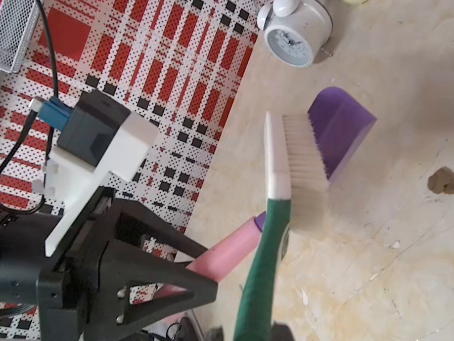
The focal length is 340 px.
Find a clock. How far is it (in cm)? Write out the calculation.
Location: (294, 19)
Edge pixels: (263, 6), (321, 45)
Size in the image = sqrt((321 - 263)**2 + (45 - 6)**2) = 70 px
Actual size ~ 9.1 cm
Distance from the camera = focal length * actual size / size in the image = 340 * 9.1 / 70 = 44.2 cm
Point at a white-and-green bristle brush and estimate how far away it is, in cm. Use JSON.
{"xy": [298, 184], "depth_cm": 15.6}
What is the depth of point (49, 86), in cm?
62.4
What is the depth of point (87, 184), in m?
0.199
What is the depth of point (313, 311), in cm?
34.0
